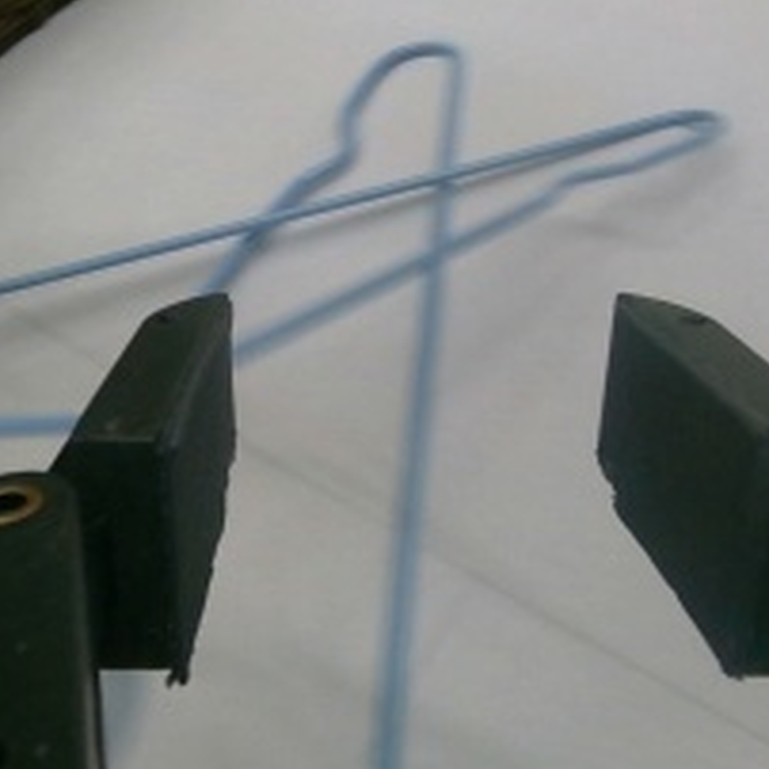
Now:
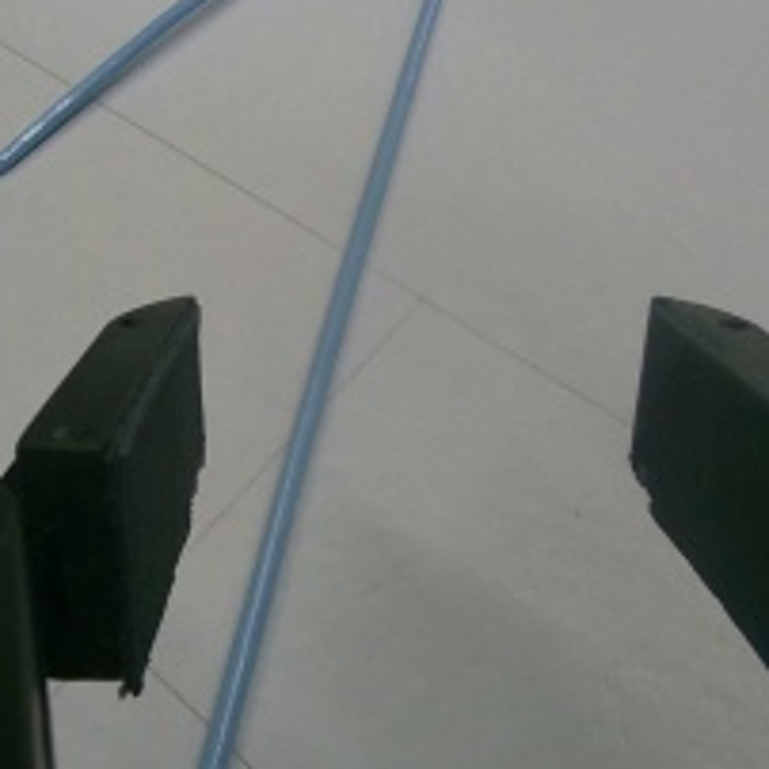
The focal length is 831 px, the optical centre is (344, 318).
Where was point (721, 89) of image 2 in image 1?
[716, 307]
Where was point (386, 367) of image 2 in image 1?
[450, 653]
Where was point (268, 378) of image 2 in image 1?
[346, 676]
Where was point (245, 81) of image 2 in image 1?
[279, 351]
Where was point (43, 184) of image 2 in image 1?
hidden
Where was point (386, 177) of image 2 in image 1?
[422, 443]
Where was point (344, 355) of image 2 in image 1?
[410, 644]
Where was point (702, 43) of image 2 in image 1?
[692, 257]
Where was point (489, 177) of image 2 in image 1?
[515, 432]
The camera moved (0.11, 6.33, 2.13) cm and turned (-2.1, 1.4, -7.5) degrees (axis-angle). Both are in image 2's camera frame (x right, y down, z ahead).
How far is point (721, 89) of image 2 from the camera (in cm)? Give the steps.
Match in image 1: (716, 307)
Lens distortion: small
With the camera's turn undone = (716, 307) rotated by (2.1, -1.4, 7.5) degrees = (692, 324)
Shift in y = 324 − 89 = 235 px
Pixels from centre = 324 − 318 = 6 px
Depth = (focal length × move down − pixels from centre × move ahead) / shift = (831 × 6.33 − 6 × 2.13) / 235 = (5260.23 − 12.78) / 235 = 5247.45 / 235 = 22.3 cm
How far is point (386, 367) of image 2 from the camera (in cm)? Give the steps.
Match in image 1: (450, 653)
Lens distortion: small
With the camera's turn undone = (450, 653) rotated by (2.1, -1.4, 7.5) degrees = (386, 627)
Shift in y = 627 − 367 = 260 px
Pixels from centre = 627 − 318 = 309 px
Depth = (focal length × move down − pixels from centre × move ahead) / shift = (831 × 6.33 − 309 × 2.13) / 260 = (5260.23 − 658.17) / 260 = 4602.06 / 260 = 17.7 cm
